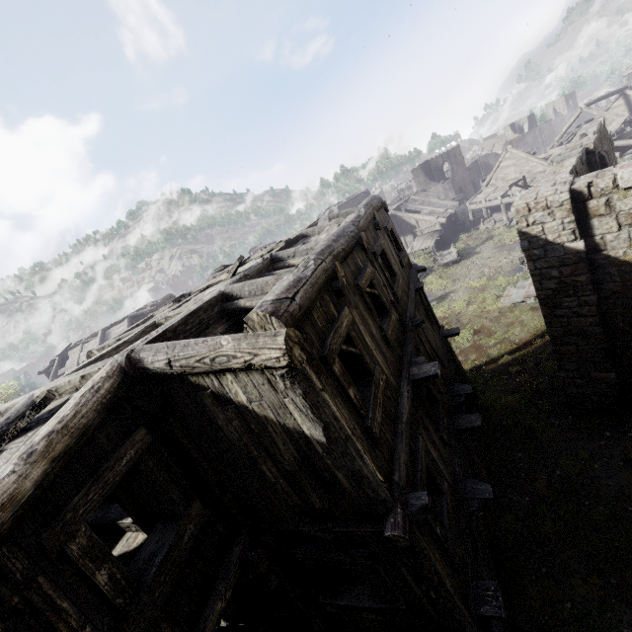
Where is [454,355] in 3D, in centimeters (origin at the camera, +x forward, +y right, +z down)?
(1276, 560, 157)

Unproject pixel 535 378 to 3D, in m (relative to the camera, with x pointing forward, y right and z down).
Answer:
(13.20, 9.17, 2.62)

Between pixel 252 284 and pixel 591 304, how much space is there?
9.27 metres

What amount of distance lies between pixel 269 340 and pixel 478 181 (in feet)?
217

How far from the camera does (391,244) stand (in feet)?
31.7

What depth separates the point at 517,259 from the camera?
22516mm

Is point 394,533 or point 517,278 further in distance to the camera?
point 517,278

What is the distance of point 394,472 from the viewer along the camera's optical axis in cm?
432

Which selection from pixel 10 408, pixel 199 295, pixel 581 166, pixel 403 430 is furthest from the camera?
pixel 581 166

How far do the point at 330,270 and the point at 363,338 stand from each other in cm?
129

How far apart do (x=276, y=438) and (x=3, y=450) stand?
12.0ft

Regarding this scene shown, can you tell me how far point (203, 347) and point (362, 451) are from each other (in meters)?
2.23

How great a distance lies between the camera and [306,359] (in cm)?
355

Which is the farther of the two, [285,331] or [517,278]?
[517,278]

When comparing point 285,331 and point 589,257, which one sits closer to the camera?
point 285,331

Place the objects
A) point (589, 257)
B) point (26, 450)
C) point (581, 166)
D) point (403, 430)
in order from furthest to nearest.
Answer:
1. point (581, 166)
2. point (589, 257)
3. point (403, 430)
4. point (26, 450)

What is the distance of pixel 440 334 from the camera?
1205 centimetres

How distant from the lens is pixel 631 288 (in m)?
8.20

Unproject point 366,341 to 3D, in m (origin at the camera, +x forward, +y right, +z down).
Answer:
(5.34, 0.86, 0.43)

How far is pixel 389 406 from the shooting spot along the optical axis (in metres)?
5.11

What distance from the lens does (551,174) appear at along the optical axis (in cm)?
970

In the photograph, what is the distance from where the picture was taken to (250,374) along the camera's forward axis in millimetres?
3561

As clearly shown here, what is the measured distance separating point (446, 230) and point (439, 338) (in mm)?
27960
